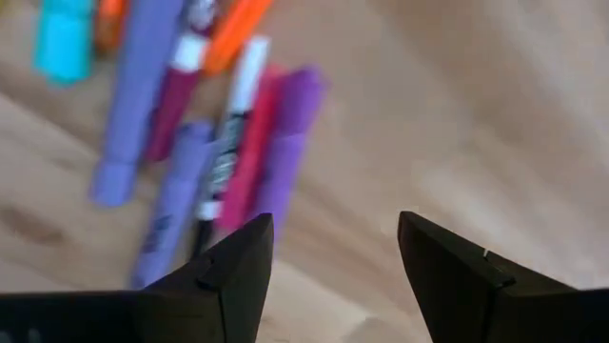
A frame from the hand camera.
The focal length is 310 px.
To move the cap at (112, 182) onto the spot of the fat purple marker at (303, 90) by the shortest path, which way does it go in the image, right or left?
=> Right.
Filling the blank in 'the fat purple marker at (303, 90) is to the ___ of the cap at (112, 182)', which word makes it false, left or right?
=> Left.
